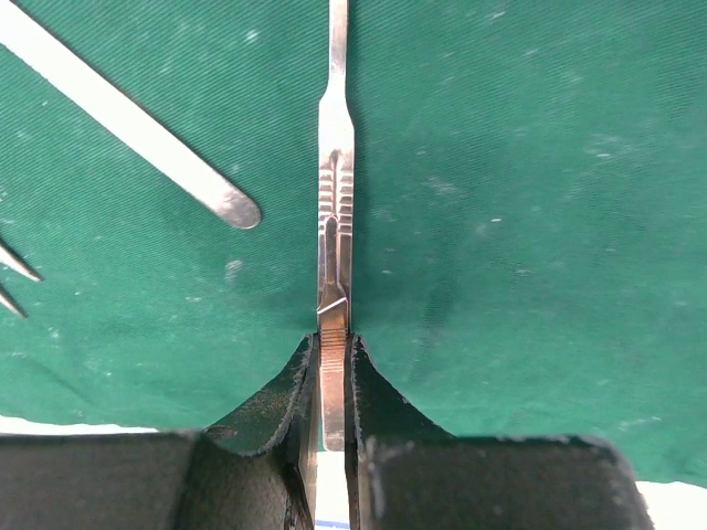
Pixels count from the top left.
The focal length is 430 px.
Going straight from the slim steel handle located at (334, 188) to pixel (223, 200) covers 3.4 cm.
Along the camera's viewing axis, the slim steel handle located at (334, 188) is 11.5 cm out.
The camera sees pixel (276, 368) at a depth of 17.5 cm.
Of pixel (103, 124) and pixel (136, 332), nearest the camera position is pixel (103, 124).
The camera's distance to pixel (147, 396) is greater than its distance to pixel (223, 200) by 7.9 cm.
